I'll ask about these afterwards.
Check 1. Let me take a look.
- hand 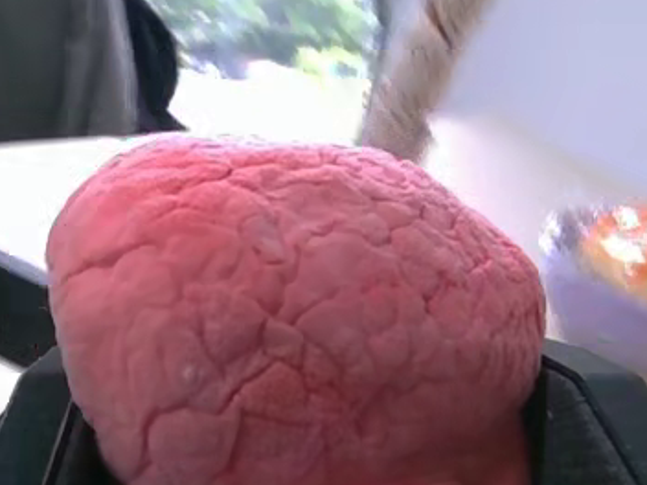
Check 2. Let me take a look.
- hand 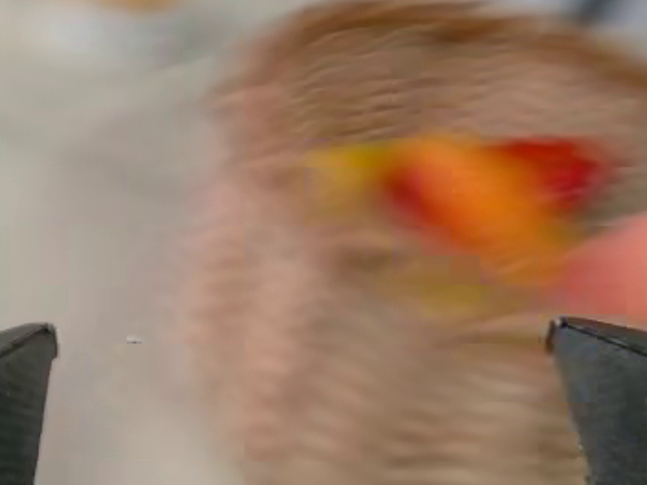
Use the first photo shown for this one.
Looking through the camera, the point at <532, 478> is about eight centimetres away.
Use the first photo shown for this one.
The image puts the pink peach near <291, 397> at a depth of seven centimetres.
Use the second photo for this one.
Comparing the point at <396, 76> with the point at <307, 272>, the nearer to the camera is the point at <307, 272>.
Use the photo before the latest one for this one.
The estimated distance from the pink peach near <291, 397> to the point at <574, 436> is three centimetres.
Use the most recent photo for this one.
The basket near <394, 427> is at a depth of sixteen centimetres.
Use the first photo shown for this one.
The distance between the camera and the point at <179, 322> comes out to six centimetres.
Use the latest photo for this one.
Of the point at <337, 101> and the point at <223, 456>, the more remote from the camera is the point at <337, 101>.
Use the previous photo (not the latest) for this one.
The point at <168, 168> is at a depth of eight centimetres.
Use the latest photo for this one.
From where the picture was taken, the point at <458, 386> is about fifteen centimetres away.
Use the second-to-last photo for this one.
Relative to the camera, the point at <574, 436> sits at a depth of seven centimetres.
